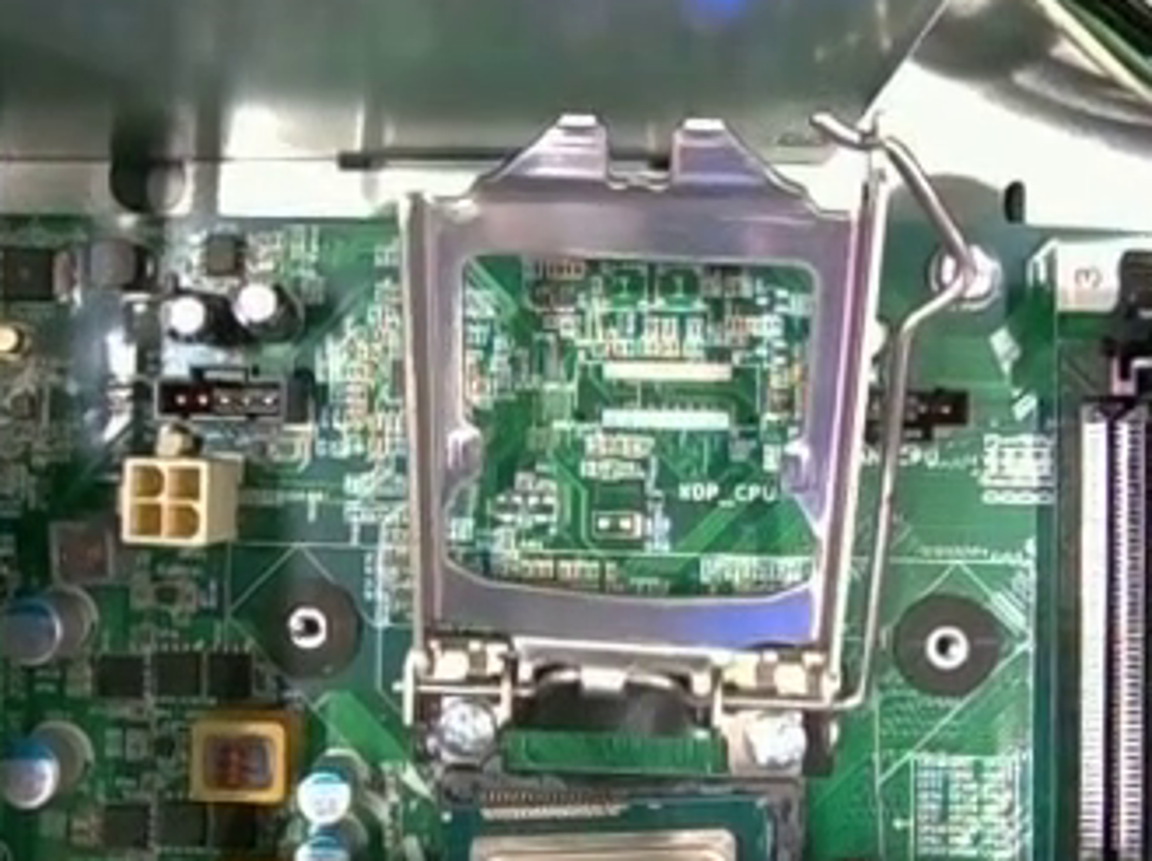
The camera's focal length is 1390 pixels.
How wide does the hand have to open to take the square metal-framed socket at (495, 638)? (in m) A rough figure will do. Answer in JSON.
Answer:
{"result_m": 0.05}
